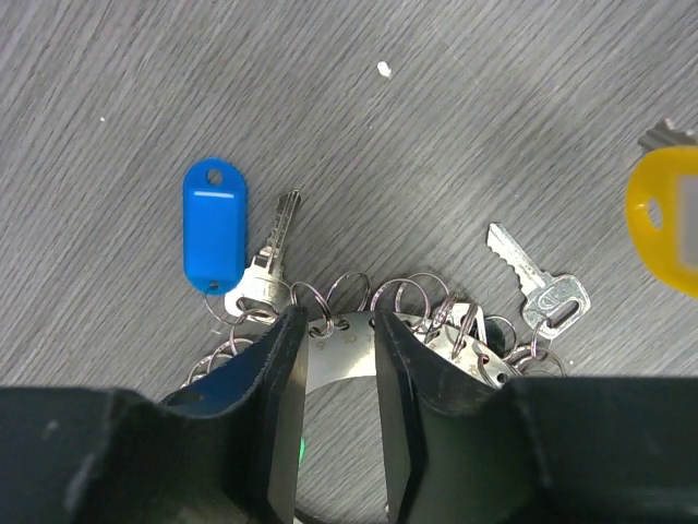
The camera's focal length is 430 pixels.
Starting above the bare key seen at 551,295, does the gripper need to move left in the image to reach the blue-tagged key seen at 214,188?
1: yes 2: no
1
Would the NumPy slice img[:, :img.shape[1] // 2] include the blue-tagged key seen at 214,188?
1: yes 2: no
1
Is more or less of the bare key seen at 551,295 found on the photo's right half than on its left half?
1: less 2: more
2
